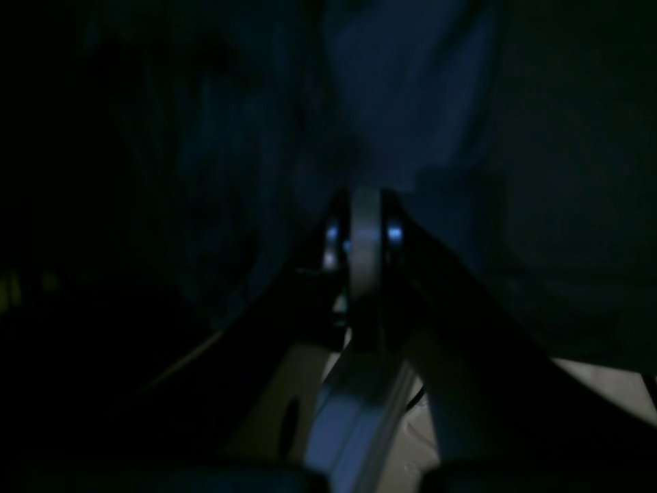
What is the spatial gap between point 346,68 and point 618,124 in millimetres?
125

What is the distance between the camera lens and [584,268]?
0.172 meters

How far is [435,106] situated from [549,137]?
0.175ft

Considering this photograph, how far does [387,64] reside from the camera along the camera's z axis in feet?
0.572

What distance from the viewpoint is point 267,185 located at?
0.228m

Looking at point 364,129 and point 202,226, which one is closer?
point 364,129

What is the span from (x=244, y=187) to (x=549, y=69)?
0.172m

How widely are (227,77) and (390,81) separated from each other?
0.092m

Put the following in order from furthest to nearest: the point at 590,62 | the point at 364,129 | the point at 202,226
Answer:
the point at 202,226 → the point at 364,129 → the point at 590,62

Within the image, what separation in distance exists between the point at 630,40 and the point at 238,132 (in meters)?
0.192

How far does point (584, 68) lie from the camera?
14.3 cm

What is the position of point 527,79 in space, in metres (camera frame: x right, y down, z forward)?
(0.086, -0.072, 0.153)

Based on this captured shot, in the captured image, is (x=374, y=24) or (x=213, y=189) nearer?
(x=374, y=24)

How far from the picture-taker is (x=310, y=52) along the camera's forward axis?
18.7 cm

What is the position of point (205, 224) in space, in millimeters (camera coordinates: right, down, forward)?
(-80, -14, 261)

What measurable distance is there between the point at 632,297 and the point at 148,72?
290 millimetres

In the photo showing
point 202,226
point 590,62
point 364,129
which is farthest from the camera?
point 202,226

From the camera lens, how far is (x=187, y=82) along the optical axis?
224 mm

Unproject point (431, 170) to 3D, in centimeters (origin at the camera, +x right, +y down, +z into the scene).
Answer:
(5.2, -3.8, 18.4)

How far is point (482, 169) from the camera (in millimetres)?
175

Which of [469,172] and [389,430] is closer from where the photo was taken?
[469,172]

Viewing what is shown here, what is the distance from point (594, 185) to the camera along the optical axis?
157 millimetres

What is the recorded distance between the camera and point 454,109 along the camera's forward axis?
16.9 cm
